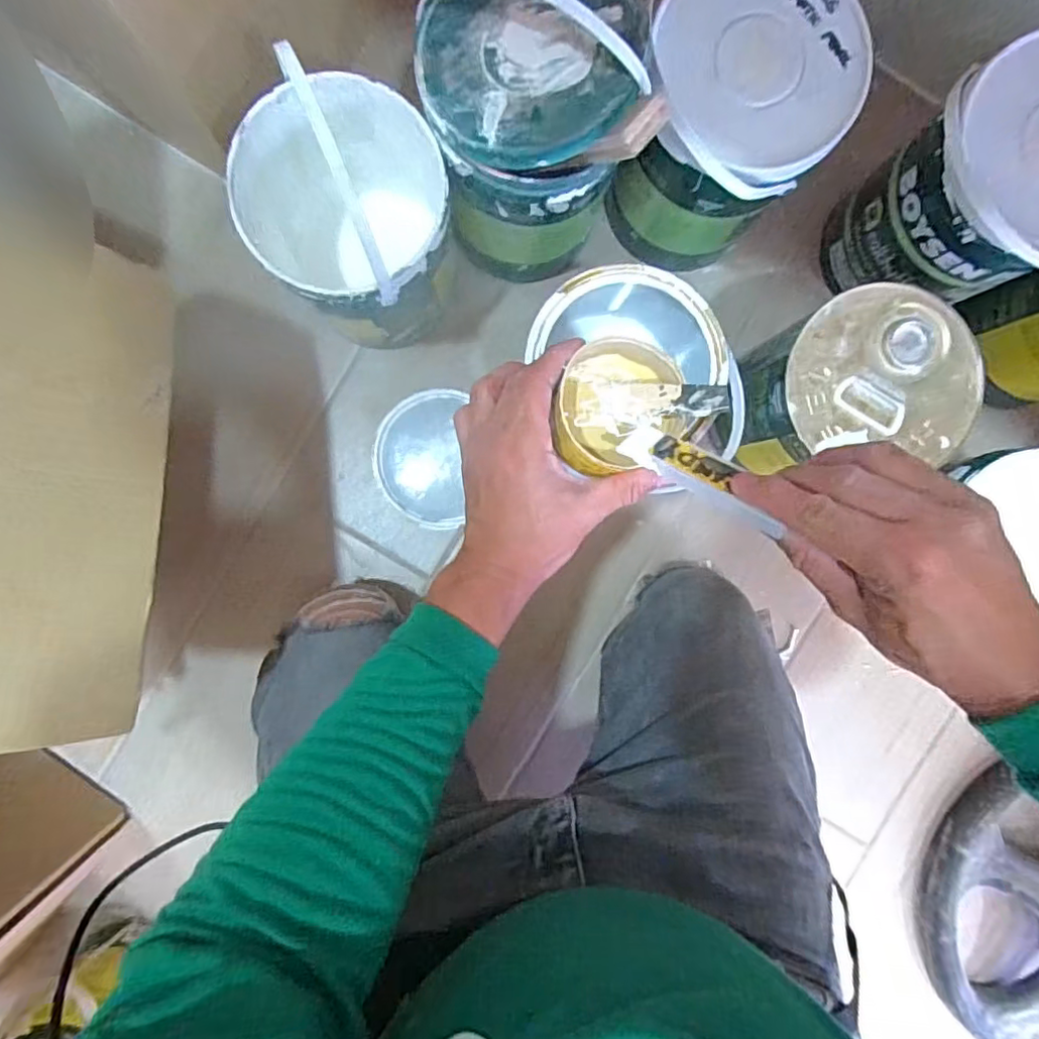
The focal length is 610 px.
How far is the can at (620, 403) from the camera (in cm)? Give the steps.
Endpoints: (610, 338), (609, 476)
True size ≈ 8.9 cm
Size in the image = √((610 − 609)² + (476 − 338)²) = 138 px
Distance = focal length × true size ÷ size in the image = 610 × 8.9 ÷ 138 = 39.3 cm
